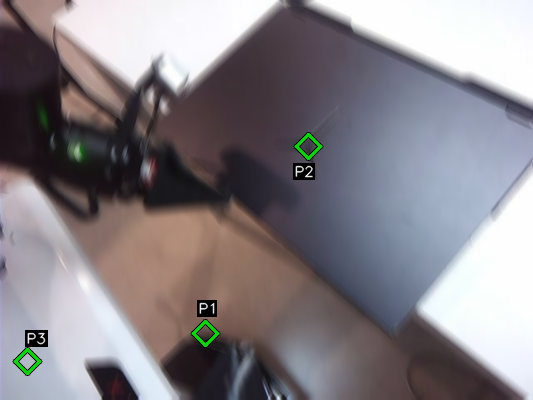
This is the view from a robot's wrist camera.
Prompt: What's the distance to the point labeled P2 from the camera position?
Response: 0.399 metres

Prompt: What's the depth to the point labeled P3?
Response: 0.375 metres

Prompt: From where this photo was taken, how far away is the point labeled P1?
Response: 1.102 metres

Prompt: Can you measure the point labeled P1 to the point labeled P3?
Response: 0.764 metres

